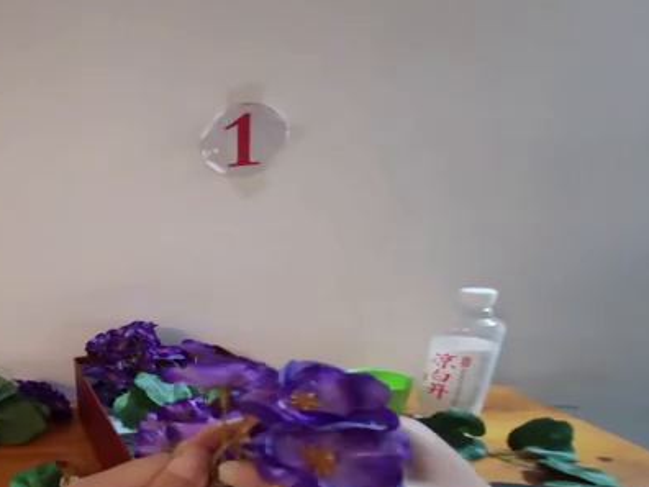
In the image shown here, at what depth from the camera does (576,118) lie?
87.2cm

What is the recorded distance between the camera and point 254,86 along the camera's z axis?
0.69m

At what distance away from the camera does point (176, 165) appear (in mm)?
673

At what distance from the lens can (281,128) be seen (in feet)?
2.35

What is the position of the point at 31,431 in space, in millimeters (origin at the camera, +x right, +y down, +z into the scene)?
(-312, 287, 514)

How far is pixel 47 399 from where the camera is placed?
1.906 feet

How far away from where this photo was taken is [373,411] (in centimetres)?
17.6

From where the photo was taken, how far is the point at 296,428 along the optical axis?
165 millimetres

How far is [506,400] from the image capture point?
33.51 inches

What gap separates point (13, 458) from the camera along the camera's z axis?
1.626 ft
